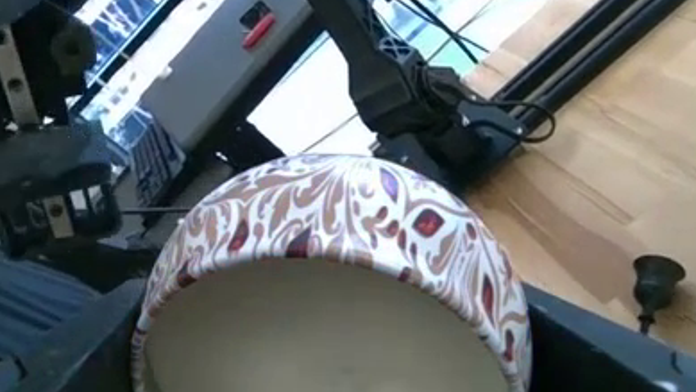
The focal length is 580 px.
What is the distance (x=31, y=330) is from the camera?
8.905ft

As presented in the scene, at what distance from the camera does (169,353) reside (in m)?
0.093

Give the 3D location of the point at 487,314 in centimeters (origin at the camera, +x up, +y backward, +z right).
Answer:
(-1.6, -7.8, 1.8)

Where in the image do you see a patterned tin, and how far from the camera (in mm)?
[331,364], 97 mm

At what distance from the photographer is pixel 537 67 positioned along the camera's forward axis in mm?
689

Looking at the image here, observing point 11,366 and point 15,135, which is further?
point 15,135

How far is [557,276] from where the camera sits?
1.709 ft

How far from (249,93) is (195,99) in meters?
0.158

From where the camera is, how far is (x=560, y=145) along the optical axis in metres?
0.615

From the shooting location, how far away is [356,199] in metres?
0.080

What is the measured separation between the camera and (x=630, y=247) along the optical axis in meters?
0.494

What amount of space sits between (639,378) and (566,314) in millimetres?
21

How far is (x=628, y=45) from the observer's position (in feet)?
2.103

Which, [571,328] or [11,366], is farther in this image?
[571,328]

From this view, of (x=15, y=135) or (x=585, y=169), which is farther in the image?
(x=585, y=169)

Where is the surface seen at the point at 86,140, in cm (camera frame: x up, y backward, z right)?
(2.5, -24.8, -11.7)

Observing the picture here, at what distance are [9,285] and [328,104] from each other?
1.939 m
